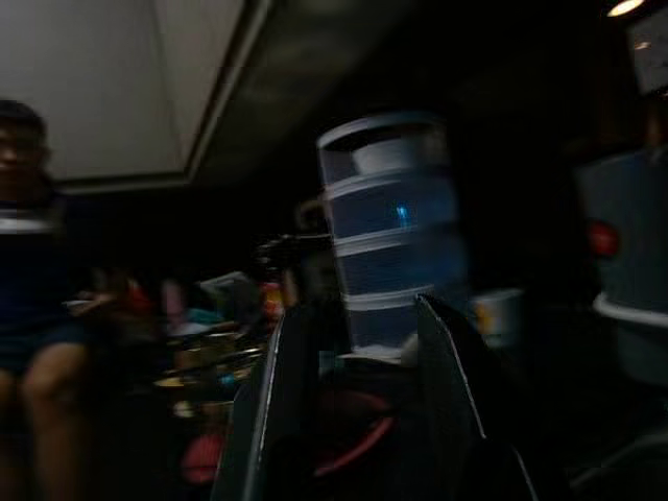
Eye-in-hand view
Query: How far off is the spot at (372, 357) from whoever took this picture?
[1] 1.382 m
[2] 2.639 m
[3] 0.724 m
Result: 3
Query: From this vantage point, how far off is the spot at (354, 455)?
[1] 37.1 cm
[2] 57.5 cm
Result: 1
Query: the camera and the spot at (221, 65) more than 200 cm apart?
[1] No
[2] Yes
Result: 1
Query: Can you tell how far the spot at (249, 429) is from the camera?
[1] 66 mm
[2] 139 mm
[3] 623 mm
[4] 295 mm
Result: 1
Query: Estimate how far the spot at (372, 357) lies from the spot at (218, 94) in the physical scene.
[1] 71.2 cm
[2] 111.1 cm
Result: 1
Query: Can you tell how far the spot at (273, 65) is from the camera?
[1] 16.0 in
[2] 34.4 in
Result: 2
